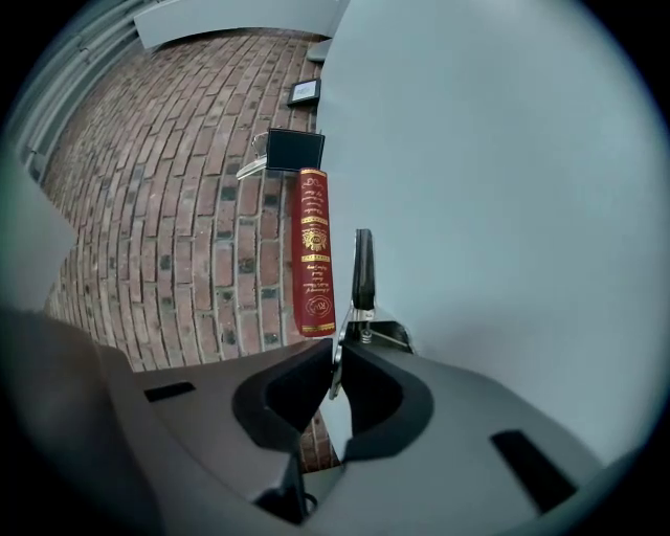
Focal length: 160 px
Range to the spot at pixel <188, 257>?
31.6 cm
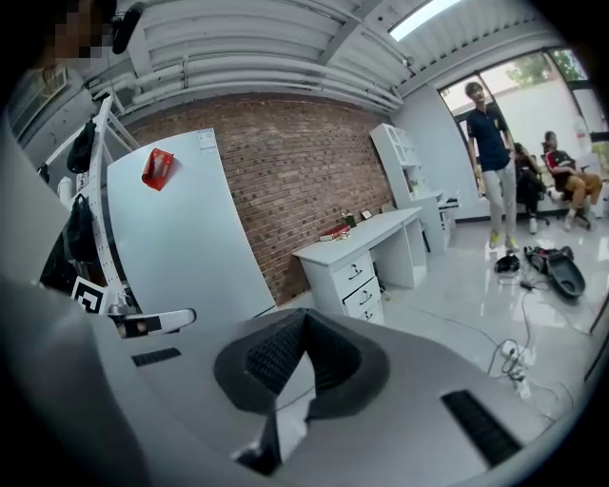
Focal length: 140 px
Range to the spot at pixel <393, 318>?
99.1 cm
